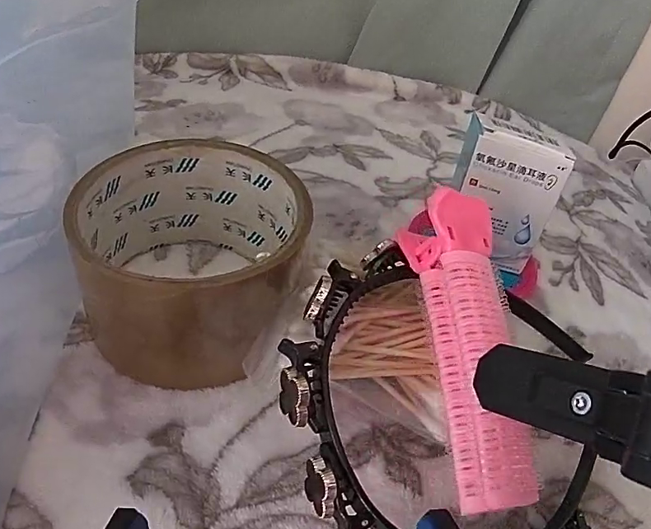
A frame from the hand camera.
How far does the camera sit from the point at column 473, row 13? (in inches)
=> 13.2 in
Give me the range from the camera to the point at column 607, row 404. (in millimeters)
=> 91 mm
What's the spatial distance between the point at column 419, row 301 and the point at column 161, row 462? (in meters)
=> 0.105 m
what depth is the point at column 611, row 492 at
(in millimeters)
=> 166 mm
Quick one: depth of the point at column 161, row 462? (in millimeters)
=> 147 mm
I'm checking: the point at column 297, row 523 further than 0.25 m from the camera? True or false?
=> false
